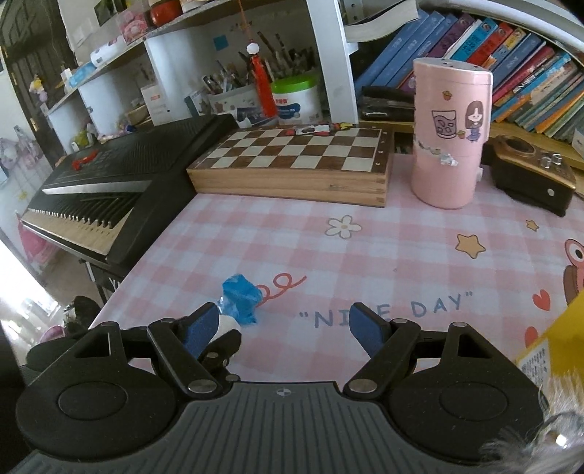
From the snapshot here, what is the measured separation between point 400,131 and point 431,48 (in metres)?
0.161

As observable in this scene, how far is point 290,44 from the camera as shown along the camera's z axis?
536mm

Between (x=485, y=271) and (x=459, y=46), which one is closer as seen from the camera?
(x=485, y=271)

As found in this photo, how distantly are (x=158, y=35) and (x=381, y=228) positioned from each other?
635 mm

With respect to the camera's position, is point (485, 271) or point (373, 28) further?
point (373, 28)

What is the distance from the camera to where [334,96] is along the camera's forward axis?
36.3 centimetres

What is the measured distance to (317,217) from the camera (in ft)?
1.024

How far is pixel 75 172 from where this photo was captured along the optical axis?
64.2 centimetres

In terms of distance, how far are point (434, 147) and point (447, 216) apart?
80 millimetres

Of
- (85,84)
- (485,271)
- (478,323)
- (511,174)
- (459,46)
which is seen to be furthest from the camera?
(85,84)

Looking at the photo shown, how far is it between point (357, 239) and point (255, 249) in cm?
11.0

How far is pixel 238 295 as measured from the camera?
0.212 meters

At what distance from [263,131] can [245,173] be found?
12.3 centimetres

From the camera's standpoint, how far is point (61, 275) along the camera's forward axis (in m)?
1.623

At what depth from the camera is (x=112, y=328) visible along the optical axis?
0.077m

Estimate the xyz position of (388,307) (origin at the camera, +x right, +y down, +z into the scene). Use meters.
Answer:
(0.089, 0.055, 0.212)

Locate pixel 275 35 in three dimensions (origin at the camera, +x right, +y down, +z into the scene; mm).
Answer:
(-14, -475, 498)

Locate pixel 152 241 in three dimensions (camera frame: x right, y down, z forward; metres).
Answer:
(-0.184, 0.000, 0.361)

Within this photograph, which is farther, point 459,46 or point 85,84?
point 85,84

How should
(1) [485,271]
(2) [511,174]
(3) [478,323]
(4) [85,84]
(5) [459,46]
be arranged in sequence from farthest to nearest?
(4) [85,84] > (5) [459,46] > (2) [511,174] > (1) [485,271] > (3) [478,323]

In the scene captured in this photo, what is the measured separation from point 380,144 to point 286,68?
1.139 ft

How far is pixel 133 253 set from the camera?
1.114ft

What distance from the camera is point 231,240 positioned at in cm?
31.7
